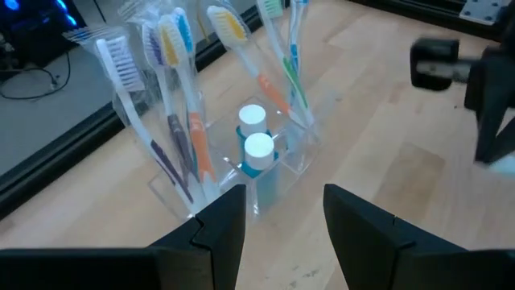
Right now, the toothbrush at (229, 29) is 123mm from the gripper tips.
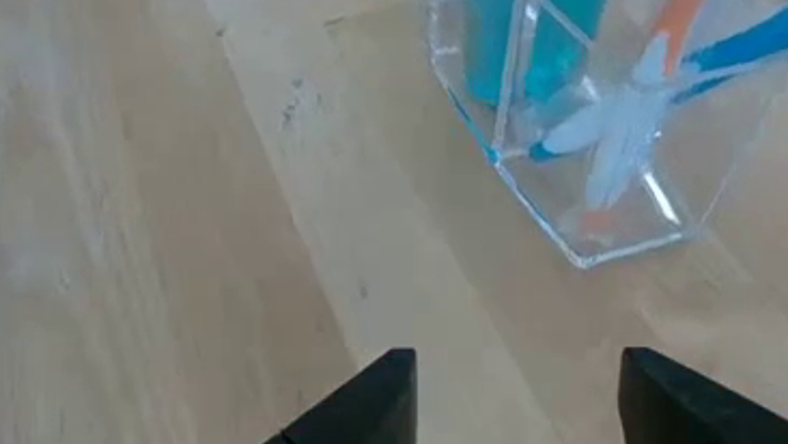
Right now, the toothbrush at (780, 35) is 137mm from the gripper tips.
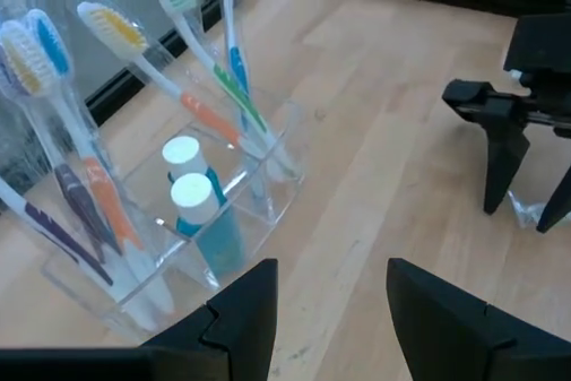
Right now, the toothbrush at (34, 52) is 160mm from the gripper tips.
